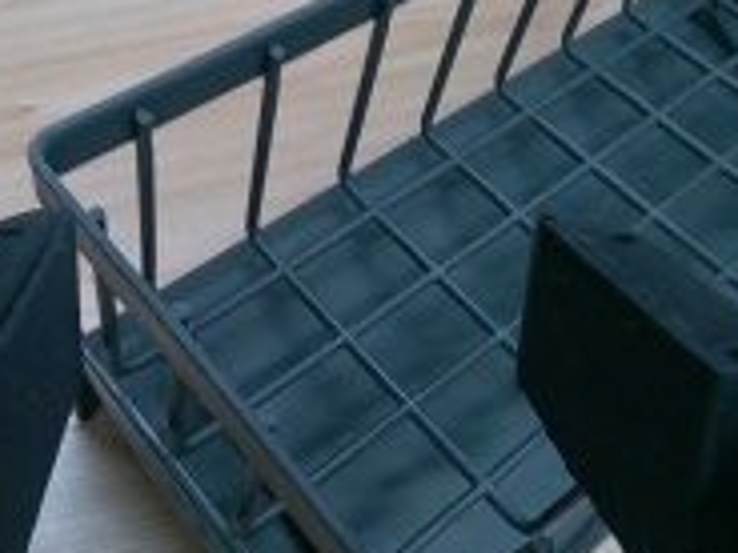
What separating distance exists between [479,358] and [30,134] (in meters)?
0.150

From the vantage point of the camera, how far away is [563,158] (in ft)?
0.789

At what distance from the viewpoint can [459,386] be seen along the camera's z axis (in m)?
0.198

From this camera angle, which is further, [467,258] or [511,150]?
[511,150]

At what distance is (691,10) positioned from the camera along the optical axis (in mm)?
275

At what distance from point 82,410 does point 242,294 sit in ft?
0.168

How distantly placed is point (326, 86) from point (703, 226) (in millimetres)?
120

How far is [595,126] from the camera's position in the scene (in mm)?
249

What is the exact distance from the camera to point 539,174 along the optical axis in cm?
23.6

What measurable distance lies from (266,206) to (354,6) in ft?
0.345

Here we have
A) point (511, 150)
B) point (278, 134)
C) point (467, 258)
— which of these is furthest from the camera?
point (278, 134)

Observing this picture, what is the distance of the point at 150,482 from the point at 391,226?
0.275 ft

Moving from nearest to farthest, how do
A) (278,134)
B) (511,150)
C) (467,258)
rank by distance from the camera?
(467,258) < (511,150) < (278,134)

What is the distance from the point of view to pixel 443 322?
8.15 inches

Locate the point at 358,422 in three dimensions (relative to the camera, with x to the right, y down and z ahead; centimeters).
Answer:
(-0.3, 3.1, 19.0)

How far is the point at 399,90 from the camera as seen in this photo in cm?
29.1

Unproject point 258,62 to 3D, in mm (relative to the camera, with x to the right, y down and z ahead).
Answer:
(-19, -37, 147)

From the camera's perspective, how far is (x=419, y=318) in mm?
206

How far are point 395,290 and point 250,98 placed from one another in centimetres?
10.0

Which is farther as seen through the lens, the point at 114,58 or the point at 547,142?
the point at 114,58

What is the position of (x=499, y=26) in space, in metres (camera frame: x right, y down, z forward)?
(0.045, -0.089, 0.316)

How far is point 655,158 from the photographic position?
9.64 inches
